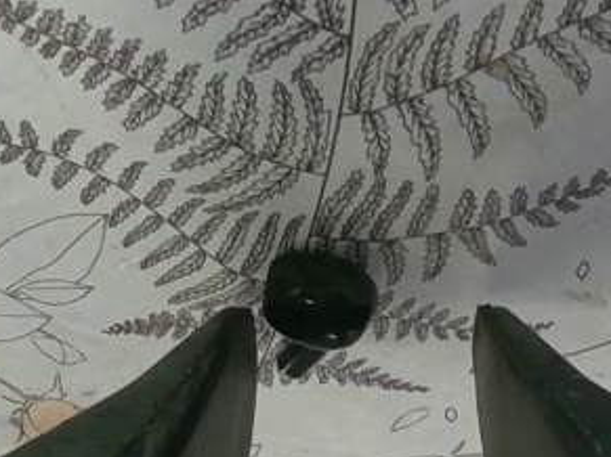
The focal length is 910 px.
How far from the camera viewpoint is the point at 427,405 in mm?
180

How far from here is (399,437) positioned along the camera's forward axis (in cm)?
18.8

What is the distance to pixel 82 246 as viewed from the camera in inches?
5.71

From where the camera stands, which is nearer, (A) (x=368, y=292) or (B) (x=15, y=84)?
(B) (x=15, y=84)

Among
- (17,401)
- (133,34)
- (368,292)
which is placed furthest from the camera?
(17,401)

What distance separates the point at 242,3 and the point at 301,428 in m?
0.098

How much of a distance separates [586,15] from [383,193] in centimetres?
4.0

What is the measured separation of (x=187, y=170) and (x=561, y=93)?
5.5 cm

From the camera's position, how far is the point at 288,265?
14.6cm

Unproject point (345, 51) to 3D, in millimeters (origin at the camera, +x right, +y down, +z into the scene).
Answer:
(5, -23, 119)

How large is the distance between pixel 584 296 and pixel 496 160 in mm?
38

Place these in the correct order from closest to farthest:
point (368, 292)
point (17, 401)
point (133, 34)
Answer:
point (133, 34) → point (368, 292) → point (17, 401)

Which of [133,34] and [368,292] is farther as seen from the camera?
[368,292]

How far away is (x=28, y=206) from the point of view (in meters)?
0.139

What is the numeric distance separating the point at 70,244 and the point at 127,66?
3.6cm

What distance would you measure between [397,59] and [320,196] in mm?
27

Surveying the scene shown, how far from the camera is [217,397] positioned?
0.357 ft

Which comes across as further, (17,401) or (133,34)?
(17,401)

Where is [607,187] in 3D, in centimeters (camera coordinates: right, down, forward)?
(4.7, -0.6, 13.8)

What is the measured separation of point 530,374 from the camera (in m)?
0.105

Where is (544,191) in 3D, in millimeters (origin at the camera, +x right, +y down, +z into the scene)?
(37, -6, 138)

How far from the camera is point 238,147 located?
0.131m

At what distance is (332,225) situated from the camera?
0.466 feet
